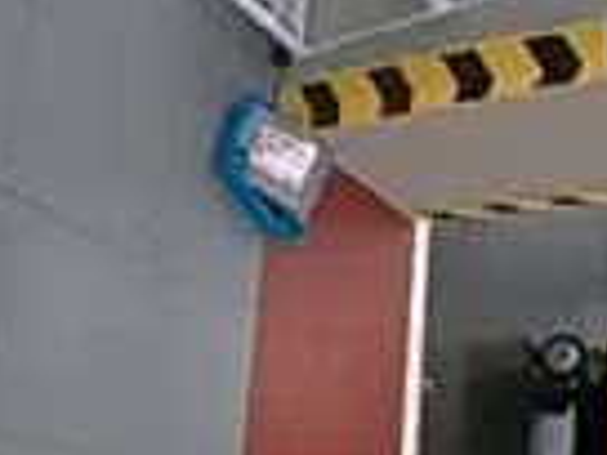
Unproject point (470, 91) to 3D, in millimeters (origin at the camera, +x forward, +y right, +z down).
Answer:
(2237, 371, -304)

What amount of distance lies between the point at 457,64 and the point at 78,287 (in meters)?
1.006

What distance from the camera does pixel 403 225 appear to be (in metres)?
3.067

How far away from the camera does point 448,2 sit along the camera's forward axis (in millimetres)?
2177

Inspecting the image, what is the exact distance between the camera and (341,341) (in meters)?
2.634

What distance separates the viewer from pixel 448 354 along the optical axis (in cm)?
329.5

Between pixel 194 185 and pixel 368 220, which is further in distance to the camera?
pixel 368 220

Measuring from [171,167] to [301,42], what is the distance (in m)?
0.570

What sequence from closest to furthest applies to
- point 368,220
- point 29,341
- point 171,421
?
point 29,341 < point 171,421 < point 368,220

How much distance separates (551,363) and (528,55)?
7.000ft

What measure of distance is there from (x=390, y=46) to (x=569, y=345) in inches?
82.68

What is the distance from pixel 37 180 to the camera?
171.1cm

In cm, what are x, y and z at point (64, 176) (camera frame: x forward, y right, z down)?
(177.4, -44.4, -9.4)

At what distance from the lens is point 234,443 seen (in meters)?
2.147

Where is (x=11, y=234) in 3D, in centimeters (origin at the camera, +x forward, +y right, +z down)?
(164.0, -50.6, 1.2)

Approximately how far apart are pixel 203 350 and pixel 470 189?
3.363ft

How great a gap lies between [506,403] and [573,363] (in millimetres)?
409

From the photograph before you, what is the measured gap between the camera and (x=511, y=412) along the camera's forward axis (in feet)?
12.386

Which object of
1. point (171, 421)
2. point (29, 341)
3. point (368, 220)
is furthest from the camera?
point (368, 220)

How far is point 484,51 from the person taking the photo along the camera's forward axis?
218.9 cm

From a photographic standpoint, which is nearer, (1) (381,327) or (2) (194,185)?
(2) (194,185)

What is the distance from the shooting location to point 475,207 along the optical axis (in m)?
2.880
